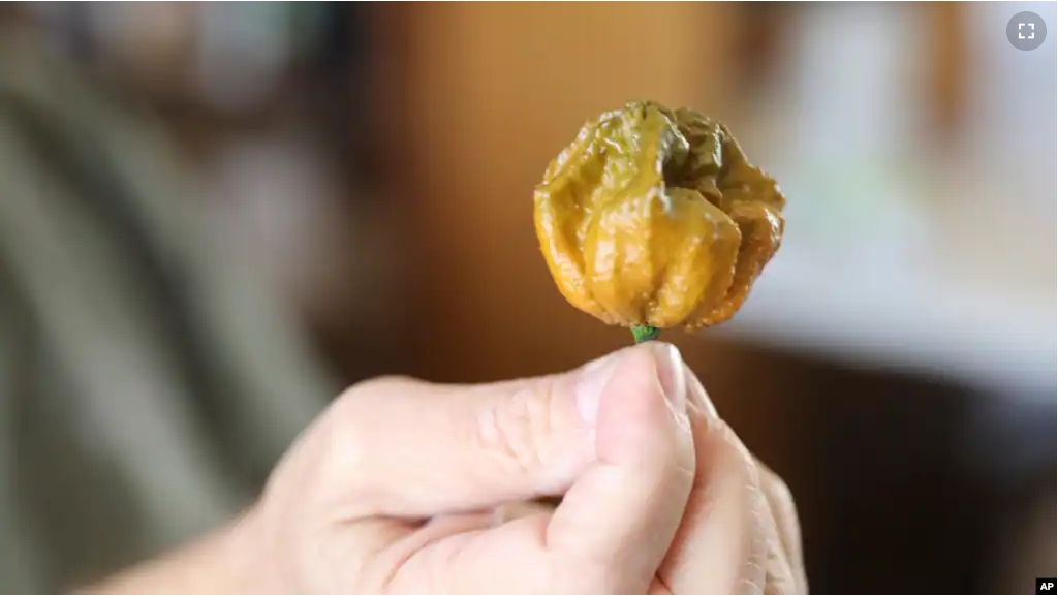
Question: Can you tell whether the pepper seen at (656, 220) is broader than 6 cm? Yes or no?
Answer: no

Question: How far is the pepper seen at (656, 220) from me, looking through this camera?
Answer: Roughly 18.2 cm.

